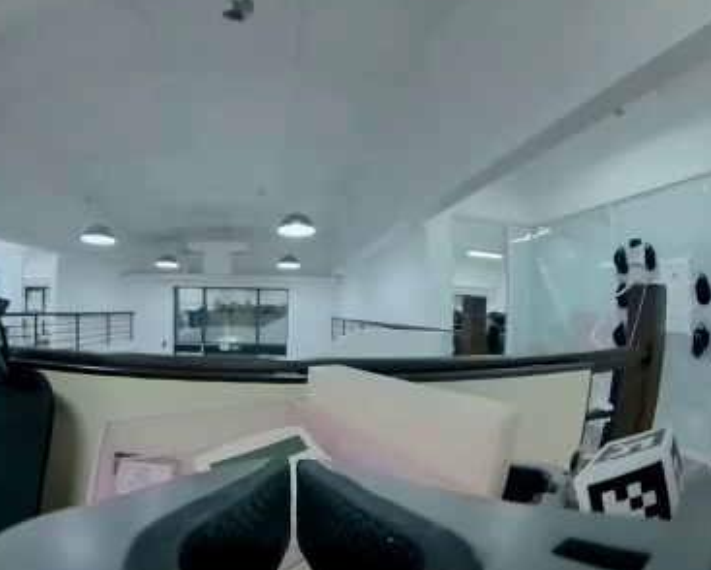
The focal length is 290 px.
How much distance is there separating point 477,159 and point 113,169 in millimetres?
4731

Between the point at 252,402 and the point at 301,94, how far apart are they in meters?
3.434

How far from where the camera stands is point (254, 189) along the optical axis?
188.75 inches

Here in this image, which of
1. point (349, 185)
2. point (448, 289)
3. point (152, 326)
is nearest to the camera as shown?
point (448, 289)

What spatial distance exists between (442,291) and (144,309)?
646.0cm

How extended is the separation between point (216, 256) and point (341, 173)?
327.1 centimetres

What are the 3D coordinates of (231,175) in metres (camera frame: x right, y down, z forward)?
(-1.918, -1.812, 4.312)

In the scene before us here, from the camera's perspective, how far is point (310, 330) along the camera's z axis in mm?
6780

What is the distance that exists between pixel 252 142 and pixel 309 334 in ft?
14.455

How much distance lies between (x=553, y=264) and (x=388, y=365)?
4.149m

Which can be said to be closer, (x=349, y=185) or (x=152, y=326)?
(x=349, y=185)

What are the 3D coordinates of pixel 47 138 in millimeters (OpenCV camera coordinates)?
(-3887, -2135, 2372)

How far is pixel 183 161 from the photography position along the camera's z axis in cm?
371.8

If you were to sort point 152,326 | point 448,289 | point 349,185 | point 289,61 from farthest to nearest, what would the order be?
1. point 152,326
2. point 349,185
3. point 448,289
4. point 289,61

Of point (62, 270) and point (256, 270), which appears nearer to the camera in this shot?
point (62, 270)

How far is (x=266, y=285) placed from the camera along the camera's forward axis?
667.3cm

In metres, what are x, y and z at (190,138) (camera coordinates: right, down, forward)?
(-2.098, -2.035, 3.339)

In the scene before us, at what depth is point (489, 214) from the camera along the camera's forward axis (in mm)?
3660

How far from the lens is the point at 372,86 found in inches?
116.84

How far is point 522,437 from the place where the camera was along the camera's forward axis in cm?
69.3

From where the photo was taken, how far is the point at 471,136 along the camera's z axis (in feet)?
7.219

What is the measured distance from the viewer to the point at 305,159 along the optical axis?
424.2 cm

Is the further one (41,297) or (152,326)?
(152,326)
